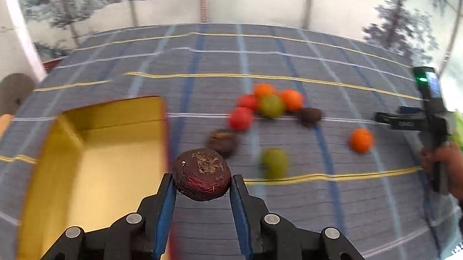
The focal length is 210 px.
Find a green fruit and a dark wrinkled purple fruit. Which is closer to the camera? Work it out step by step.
Green fruit: pixel (274, 160), depth ≈ 21.5 cm
Dark wrinkled purple fruit: pixel (201, 175), depth ≈ 11.1 cm
Comparison: 11.1 < 21.5
Closer to the camera: dark wrinkled purple fruit
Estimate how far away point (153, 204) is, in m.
0.08
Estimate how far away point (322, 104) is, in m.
0.32
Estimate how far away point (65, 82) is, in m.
0.42
